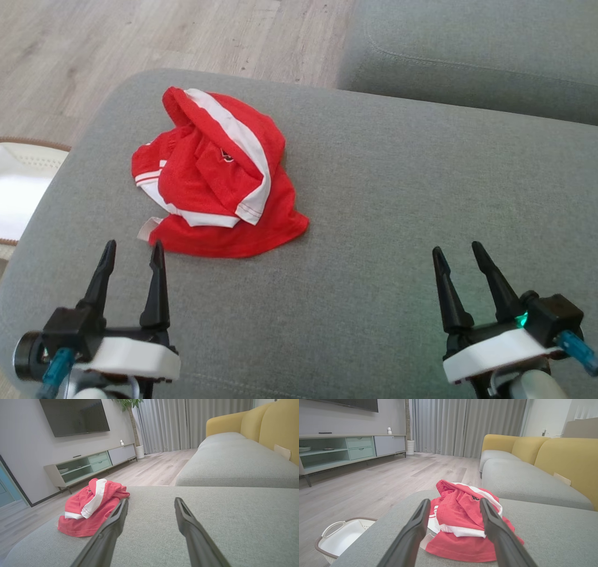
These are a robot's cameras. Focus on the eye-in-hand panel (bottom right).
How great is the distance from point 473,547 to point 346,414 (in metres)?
2.615

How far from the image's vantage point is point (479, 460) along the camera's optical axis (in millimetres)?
3436

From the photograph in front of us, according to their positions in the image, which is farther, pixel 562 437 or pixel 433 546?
pixel 562 437

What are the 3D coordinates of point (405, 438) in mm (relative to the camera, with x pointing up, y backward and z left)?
(976, -2913, 963)

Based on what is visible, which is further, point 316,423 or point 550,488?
point 316,423

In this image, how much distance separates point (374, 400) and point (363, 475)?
4.850ft

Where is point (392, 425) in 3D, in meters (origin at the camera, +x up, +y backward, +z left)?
(1.295, -3.005, 1.281)

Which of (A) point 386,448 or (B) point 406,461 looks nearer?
(A) point 386,448

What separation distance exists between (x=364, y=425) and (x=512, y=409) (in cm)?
333.4

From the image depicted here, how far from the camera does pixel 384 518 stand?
37.2 centimetres

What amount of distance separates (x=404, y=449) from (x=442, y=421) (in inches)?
58.04

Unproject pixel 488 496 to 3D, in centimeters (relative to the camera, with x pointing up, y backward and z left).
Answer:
(-3.2, -29.2, -9.3)

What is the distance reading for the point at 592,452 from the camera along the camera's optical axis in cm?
73.3

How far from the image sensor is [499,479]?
32.69 inches

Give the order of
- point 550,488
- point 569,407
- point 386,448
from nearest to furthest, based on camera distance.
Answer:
point 550,488
point 569,407
point 386,448

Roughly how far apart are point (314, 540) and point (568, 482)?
1.709 m

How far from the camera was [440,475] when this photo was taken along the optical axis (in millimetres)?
1960

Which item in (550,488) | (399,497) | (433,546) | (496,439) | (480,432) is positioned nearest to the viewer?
(433,546)

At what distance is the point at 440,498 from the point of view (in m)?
0.357

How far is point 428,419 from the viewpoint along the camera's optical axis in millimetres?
3744

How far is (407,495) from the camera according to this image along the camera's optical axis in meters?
1.300

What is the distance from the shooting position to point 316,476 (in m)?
1.606

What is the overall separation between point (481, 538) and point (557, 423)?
2218mm
